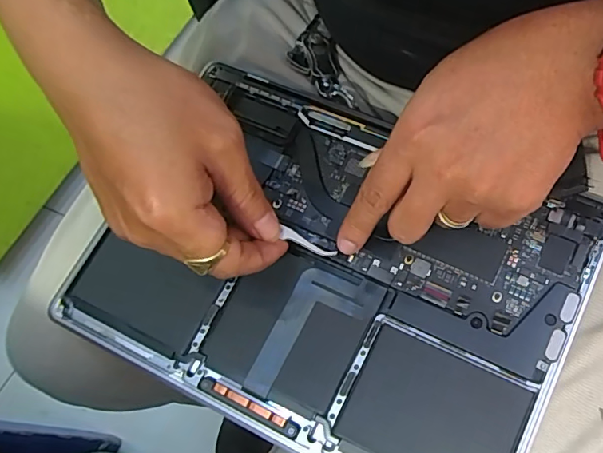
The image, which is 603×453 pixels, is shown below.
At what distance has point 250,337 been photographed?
0.29 metres

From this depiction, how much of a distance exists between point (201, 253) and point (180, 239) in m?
0.01

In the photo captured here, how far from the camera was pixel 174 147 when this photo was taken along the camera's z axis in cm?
23.8

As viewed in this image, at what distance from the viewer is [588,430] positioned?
232 millimetres

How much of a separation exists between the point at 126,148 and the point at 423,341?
180 mm

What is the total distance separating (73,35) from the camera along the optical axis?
0.25 meters

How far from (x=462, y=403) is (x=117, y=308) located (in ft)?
0.73

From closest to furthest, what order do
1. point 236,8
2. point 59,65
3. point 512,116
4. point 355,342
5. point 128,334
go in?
point 512,116 < point 59,65 < point 355,342 < point 128,334 < point 236,8

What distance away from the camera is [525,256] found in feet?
0.87

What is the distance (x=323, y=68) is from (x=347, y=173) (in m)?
0.09

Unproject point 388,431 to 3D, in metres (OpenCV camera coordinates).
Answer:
(0.048, 0.113, 0.252)

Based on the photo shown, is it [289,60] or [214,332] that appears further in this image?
[289,60]

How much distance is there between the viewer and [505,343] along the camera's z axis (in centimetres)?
24.9

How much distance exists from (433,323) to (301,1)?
0.27 metres

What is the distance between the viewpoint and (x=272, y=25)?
37.5 cm

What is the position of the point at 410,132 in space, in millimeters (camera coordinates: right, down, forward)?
(55, -46, 236)

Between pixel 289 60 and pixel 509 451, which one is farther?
pixel 289 60

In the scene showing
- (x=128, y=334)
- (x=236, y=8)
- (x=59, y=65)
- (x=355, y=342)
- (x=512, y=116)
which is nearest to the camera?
(x=512, y=116)

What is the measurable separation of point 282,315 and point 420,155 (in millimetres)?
127

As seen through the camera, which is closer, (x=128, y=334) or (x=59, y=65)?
(x=59, y=65)

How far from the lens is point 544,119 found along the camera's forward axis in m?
0.21

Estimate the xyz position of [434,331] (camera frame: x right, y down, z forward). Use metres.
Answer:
(0.077, 0.060, 0.263)

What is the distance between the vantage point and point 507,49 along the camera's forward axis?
21.7 centimetres
